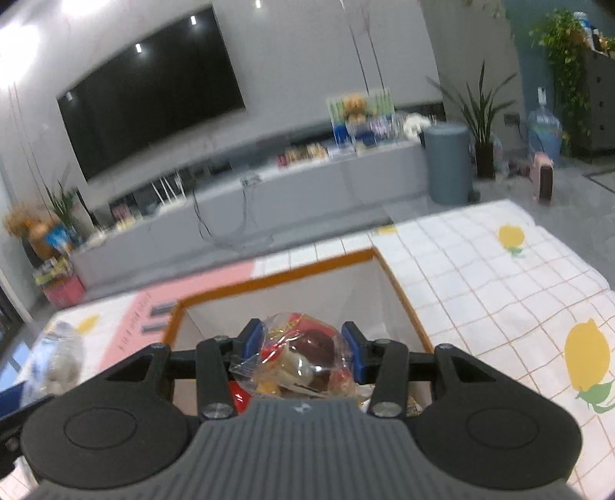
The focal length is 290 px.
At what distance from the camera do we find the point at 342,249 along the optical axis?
48.2cm

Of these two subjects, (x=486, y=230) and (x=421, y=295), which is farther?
(x=486, y=230)

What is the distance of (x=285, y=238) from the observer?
147.4cm

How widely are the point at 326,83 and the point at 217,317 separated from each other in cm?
151.7

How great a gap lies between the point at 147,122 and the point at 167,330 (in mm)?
1572

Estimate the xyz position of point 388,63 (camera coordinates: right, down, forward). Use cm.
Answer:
(48.6, -111.2, 131.6)

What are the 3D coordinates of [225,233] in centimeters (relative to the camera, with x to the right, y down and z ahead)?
(-42.4, -14.2, 154.4)

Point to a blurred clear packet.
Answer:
(58, 358)

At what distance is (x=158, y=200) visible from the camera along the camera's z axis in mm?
1644

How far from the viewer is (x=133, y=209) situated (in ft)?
5.648

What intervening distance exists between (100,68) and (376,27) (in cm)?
162.4

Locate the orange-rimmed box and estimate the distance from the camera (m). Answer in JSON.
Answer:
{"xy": [277, 279], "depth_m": 0.273}

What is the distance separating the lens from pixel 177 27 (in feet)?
3.482

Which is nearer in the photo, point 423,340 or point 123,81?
point 423,340

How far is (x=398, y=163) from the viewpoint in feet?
4.514

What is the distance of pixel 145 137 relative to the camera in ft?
4.517

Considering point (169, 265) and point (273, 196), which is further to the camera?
point (169, 265)

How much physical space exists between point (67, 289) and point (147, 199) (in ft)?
2.926

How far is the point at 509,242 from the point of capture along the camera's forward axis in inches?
14.36
